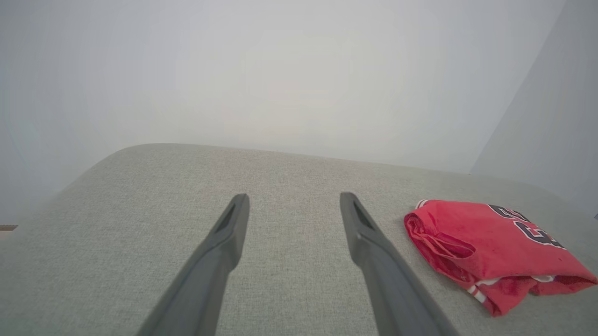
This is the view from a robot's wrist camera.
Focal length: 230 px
Please report the distance between the lens and point column 461, row 252.
1. 422 millimetres
2. 766 millimetres
3. 232 millimetres
Answer: 3
Please compute the straight-line distance between the garment at column 490, row 249 and point column 91, row 184.
1. 377 millimetres
2. 1128 millimetres
3. 543 millimetres
4. 783 millimetres
Answer: 3
Estimate, in the real 3D scene, the distance from point column 501, row 140 to point column 347, row 38.
1. 613 millimetres
2. 1098 millimetres
Answer: 1
The garment at column 490, row 249: less than 500 millimetres from camera?
1. Yes
2. No
Answer: 1
I need to know if point column 201, row 30 is closer than 400 millimetres to the camera.
1. No
2. Yes
Answer: 1
Has point column 501, row 140 got more than 1300 millimetres of space between it and the camera?
1. No
2. Yes
Answer: 1
